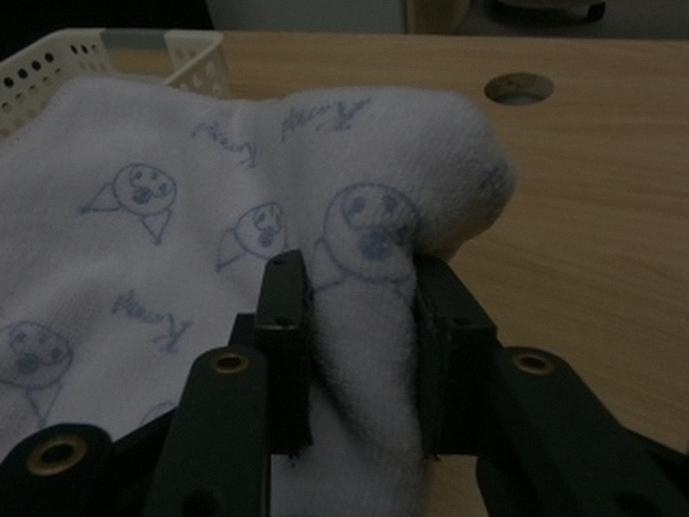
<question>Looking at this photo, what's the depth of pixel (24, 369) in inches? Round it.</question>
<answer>Around 4 inches.</answer>
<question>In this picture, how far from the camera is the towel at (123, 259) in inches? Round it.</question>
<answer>It's roughly 5 inches from the lens.</answer>
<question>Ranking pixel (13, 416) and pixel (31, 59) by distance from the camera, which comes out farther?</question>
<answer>The more distant is pixel (31, 59).</answer>
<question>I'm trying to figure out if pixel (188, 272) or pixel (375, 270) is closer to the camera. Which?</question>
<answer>Pixel (375, 270) is nearer the lens.</answer>
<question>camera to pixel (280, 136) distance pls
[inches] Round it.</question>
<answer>Close to 5 inches.</answer>
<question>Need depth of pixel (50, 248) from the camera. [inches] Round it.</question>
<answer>Pixel (50, 248) sits about 5 inches away.</answer>
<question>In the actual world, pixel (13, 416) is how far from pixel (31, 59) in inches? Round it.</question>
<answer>~16 inches</answer>
